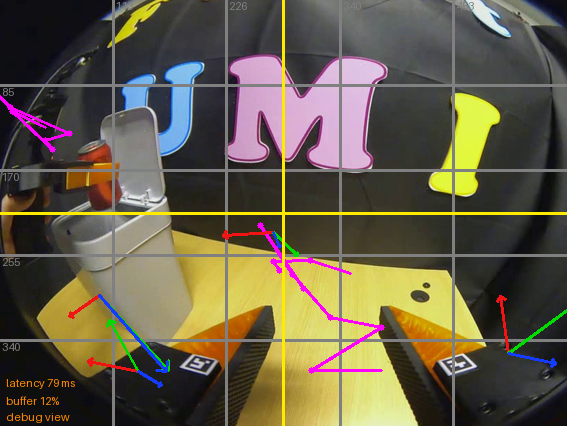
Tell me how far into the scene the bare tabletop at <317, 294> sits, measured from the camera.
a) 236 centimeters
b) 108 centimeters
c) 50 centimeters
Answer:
c
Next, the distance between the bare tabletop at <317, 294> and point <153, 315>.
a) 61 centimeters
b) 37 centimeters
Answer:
b
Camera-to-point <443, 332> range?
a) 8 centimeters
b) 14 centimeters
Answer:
a
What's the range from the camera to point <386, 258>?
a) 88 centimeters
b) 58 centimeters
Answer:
b
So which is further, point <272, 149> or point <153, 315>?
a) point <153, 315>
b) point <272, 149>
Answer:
b
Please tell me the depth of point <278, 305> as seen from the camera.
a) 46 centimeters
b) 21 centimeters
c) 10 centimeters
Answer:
a
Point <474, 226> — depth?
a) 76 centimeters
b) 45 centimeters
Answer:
b
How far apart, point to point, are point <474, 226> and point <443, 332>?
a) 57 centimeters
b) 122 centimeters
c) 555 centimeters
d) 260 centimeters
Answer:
a
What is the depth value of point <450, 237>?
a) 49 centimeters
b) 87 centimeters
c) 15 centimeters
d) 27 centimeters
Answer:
a
